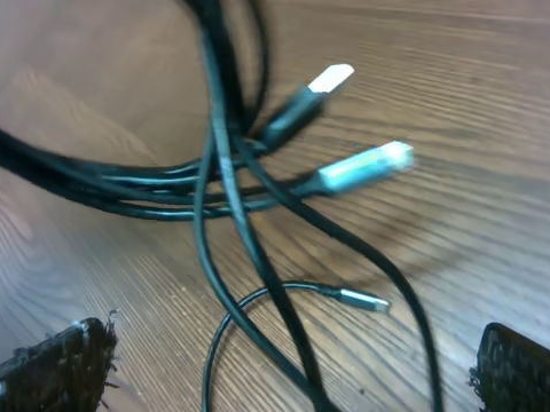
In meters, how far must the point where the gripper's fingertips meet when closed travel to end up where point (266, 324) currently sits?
0.164

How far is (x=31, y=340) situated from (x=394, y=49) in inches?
16.90

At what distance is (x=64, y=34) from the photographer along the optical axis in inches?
28.43

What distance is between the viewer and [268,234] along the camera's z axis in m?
0.282

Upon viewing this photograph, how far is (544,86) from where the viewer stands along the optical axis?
8.71 inches

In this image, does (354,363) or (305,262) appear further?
(305,262)

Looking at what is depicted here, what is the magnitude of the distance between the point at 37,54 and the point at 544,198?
88.1 cm

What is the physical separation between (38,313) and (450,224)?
0.395 meters

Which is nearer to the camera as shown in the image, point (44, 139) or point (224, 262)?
point (224, 262)

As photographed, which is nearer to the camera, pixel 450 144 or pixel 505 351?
pixel 505 351

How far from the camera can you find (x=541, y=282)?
0.594ft

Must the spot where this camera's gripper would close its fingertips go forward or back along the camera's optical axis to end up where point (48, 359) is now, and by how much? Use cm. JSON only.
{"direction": "back", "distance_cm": 2.1}

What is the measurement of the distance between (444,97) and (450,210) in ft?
0.286

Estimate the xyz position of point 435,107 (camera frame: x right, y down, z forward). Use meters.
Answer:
(0.114, -0.070, 0.255)

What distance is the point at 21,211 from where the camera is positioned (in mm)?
501

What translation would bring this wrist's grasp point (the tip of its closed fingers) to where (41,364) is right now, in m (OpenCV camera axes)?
(-0.050, -0.005, -0.022)

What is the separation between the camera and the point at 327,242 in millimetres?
254

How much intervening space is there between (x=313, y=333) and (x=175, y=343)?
11.3 cm

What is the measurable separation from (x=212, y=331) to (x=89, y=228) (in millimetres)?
213

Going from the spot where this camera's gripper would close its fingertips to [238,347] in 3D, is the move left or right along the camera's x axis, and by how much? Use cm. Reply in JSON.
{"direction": "left", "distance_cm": 3.1}

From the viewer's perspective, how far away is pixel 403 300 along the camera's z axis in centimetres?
21.3

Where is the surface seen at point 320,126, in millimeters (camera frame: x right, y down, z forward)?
(37, -65, 302)

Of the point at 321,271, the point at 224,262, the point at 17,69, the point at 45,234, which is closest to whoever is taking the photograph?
the point at 321,271

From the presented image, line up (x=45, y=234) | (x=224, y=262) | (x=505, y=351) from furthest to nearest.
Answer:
(x=45, y=234) > (x=224, y=262) > (x=505, y=351)

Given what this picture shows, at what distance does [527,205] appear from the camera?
7.84 inches

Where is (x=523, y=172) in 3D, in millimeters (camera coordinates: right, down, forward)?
(146, -20, 207)

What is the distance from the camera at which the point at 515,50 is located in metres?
0.242
